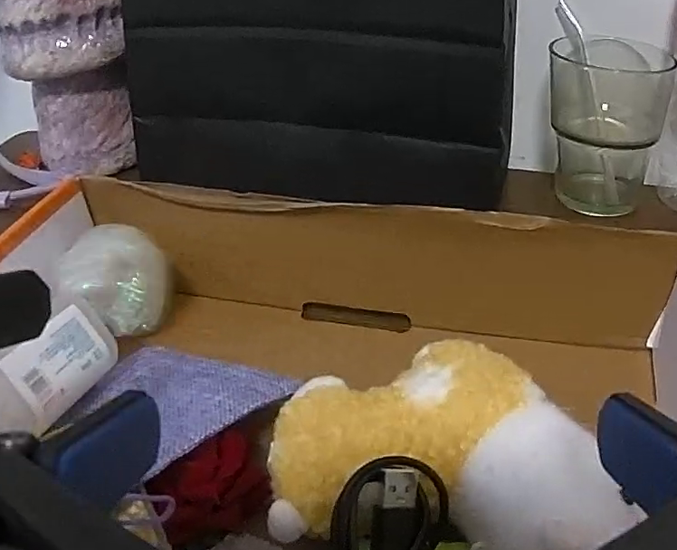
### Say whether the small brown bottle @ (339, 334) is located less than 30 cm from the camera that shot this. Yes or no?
This photo doesn't show any small brown bottle.

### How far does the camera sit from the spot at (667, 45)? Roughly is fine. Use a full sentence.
The camera sees the spot at (667, 45) at a depth of 41 cm.

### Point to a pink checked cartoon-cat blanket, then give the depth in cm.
I don't see any pink checked cartoon-cat blanket in this image.

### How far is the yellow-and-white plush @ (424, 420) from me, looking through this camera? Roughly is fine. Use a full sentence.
The yellow-and-white plush @ (424, 420) is at a depth of 22 cm.

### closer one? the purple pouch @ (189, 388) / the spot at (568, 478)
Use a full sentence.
Between the spot at (568, 478) and the purple pouch @ (189, 388), the nearer to the camera turns out to be the spot at (568, 478).

